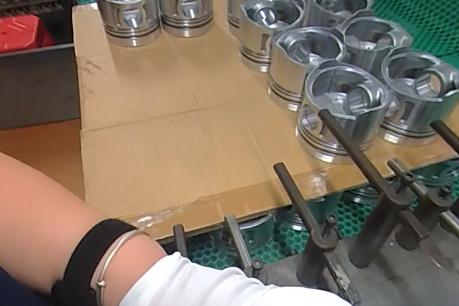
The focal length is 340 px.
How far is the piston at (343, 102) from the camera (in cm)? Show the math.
Edges: (359, 68), (320, 160)
Real size ≈ 13.8 cm
Size in the image = sqrt((359 - 320)^2 + (160 - 68)^2) = 100 px
Depth = focal length * real size / size in the image = 340 * 13.8 / 100 = 46.9 cm
